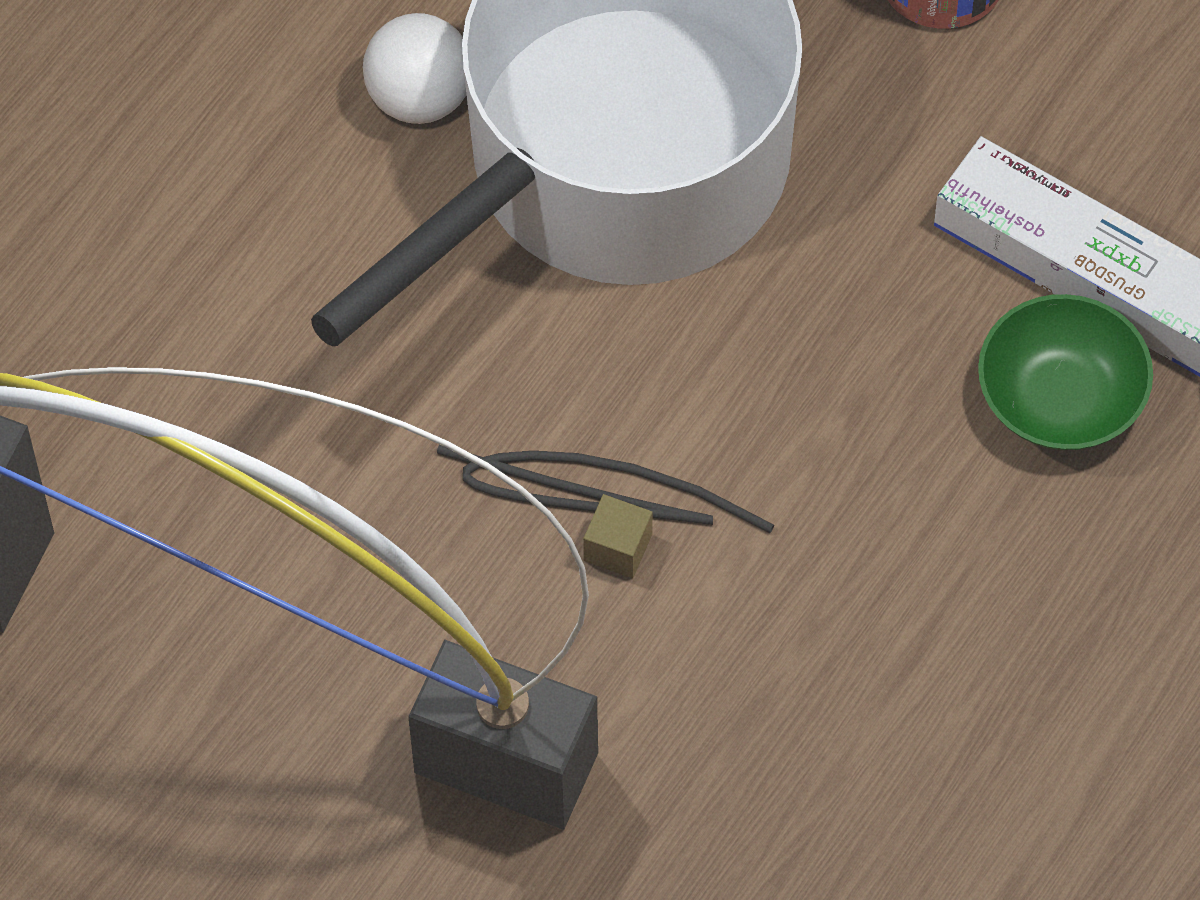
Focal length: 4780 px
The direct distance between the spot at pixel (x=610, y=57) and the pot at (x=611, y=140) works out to 6 cm.
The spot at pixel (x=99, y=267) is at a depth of 288 cm.
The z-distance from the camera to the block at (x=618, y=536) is 276 cm.
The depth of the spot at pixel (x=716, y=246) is 285 cm.
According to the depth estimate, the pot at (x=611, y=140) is 291 cm from the camera.
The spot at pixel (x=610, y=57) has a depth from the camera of 293 cm.
